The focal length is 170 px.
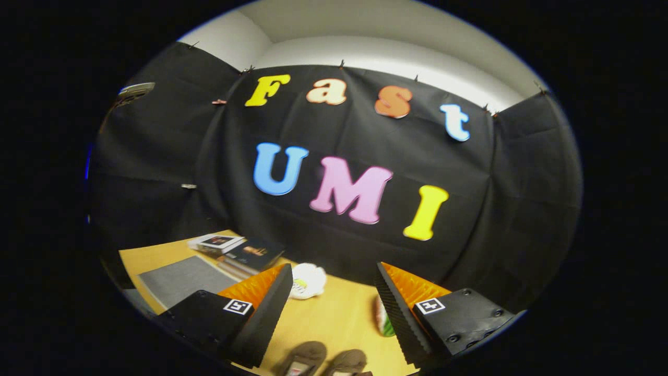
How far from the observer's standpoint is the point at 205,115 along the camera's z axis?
2.815 ft

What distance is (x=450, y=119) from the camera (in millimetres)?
737

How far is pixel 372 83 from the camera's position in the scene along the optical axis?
786 mm

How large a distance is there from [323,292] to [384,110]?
104.8 centimetres

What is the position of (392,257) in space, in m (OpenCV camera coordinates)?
(0.293, 0.387, 0.836)

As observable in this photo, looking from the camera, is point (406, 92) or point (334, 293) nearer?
point (334, 293)

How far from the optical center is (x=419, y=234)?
0.81 meters

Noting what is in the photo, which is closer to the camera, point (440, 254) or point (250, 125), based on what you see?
point (440, 254)

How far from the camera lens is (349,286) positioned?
0.67 m

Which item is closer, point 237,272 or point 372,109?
point 237,272

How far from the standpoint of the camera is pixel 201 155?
93.9 cm

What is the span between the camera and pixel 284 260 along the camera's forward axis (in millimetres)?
813

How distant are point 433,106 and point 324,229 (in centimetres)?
101.3

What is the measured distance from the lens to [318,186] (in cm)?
87.4

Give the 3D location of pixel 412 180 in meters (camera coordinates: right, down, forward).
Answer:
(0.372, -0.081, 0.800)

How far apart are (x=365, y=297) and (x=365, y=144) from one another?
823mm

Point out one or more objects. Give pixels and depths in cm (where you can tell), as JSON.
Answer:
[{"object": "yellow table", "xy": [334, 318], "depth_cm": 43.9}, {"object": "square black-and-white marker", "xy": [238, 306]}]

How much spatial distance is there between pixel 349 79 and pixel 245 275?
1.26 metres
